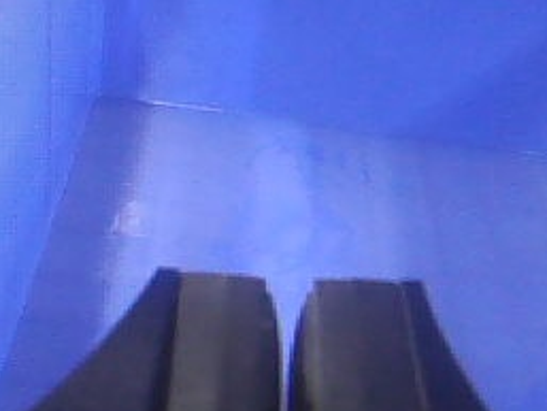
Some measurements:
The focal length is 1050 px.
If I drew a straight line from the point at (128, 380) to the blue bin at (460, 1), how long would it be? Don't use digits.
Forty-nine centimetres.

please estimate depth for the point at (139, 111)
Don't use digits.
Fifty-eight centimetres.

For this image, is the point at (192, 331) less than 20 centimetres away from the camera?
Yep.

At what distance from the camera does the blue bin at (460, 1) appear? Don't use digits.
Fifty-five centimetres.

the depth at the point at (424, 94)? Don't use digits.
Fifty-eight centimetres.

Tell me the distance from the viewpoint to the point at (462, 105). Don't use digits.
Fifty-nine centimetres.

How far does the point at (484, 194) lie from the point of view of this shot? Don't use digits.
Fifty-seven centimetres.

